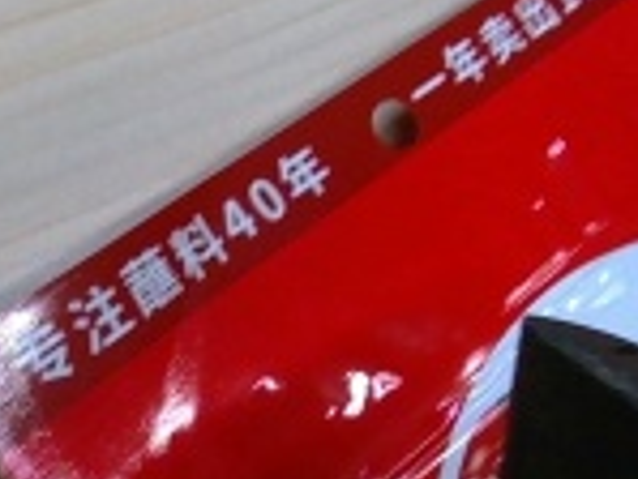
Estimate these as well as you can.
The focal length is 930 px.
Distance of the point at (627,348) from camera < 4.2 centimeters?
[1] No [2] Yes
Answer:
1
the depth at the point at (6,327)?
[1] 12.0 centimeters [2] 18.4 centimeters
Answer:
1
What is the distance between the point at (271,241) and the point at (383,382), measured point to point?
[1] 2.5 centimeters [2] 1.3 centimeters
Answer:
1
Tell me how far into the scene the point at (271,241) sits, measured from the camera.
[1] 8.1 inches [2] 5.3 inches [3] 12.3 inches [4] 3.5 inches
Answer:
2
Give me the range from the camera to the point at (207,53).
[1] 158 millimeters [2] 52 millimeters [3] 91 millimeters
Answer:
1
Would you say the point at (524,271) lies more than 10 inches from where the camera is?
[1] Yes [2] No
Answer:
2
